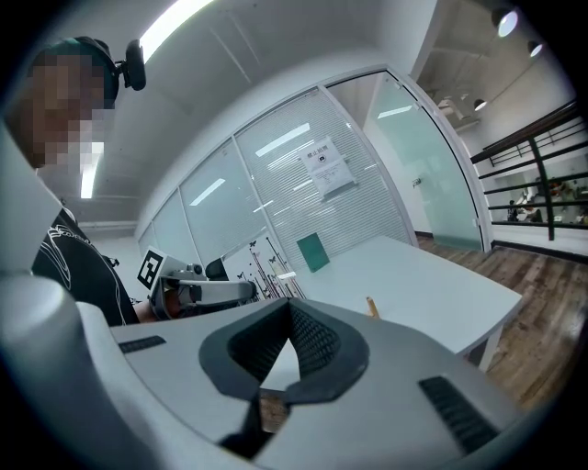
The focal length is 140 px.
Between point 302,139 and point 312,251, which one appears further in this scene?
point 302,139

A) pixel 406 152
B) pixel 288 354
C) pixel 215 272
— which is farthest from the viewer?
pixel 406 152

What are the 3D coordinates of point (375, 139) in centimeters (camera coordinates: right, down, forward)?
(154.7, -172.5, 207.2)

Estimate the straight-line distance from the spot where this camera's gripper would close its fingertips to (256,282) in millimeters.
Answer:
85

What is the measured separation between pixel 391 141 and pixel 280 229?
227.8 centimetres

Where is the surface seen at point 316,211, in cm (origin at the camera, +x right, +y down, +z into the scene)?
(21.0, -17.2, 118.4)

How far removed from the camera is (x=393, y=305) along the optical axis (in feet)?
0.993

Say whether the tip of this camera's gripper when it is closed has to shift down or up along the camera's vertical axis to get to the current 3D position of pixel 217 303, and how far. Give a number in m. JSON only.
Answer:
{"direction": "down", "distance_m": 0.038}

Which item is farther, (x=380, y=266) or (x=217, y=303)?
(x=380, y=266)

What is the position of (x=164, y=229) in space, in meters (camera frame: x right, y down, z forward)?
(-2.087, -0.023, 1.797)

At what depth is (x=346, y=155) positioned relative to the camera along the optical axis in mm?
1078

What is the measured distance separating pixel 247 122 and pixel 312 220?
1316 mm

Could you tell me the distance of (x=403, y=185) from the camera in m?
1.944

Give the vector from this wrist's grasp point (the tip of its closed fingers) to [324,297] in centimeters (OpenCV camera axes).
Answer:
(14.6, 23.3, 44.5)

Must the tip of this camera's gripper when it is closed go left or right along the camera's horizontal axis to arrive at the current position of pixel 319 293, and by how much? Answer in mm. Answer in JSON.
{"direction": "right", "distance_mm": 136}

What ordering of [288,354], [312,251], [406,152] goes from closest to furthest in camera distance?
[288,354] → [312,251] → [406,152]

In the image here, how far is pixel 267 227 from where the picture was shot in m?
1.311

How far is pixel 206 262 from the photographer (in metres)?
1.562

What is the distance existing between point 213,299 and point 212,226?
1586 mm

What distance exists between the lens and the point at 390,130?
159.4 cm

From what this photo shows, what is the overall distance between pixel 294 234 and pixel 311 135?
0.951m

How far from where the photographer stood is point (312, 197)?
3.882 ft

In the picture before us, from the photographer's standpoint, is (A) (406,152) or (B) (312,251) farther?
(A) (406,152)

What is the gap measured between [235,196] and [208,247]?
2.370ft

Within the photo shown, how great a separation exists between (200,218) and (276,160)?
1150 millimetres

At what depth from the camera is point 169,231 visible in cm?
175.6

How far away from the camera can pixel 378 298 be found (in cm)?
36.5
